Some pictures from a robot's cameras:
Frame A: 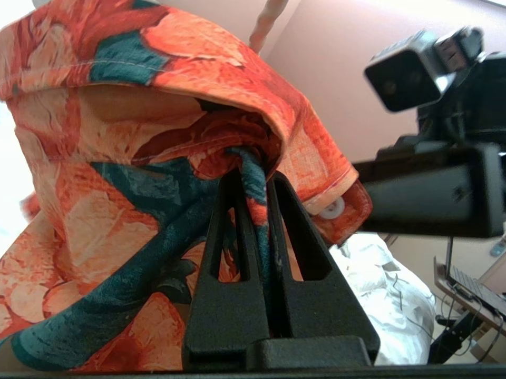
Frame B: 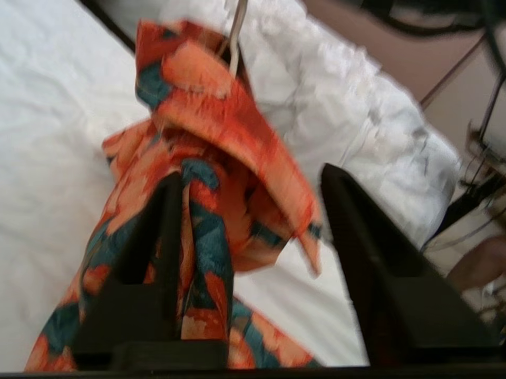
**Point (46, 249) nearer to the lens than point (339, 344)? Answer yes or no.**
yes

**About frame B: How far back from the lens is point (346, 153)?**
about 108 centimetres

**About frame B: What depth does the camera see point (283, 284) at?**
about 54 centimetres

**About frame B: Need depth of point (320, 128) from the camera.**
about 105 centimetres

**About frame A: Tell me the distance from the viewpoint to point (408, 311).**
about 124 centimetres

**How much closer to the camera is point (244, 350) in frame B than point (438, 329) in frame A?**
102 centimetres

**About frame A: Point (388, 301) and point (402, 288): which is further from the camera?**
point (402, 288)

